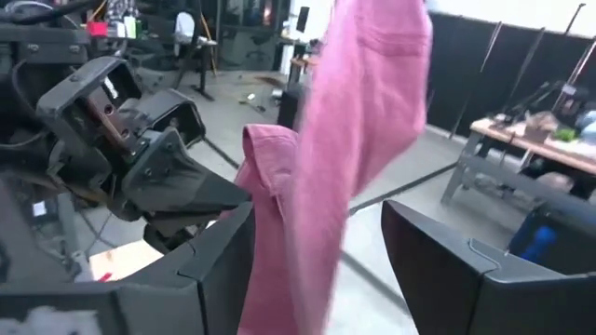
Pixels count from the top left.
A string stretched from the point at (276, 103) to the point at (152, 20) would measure 2.03m.
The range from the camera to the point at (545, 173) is 2.21m.
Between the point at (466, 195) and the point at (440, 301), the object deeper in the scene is the point at (466, 195).
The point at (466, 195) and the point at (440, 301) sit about 3.35m from each other.
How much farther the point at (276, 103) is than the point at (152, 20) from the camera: 0.83m.
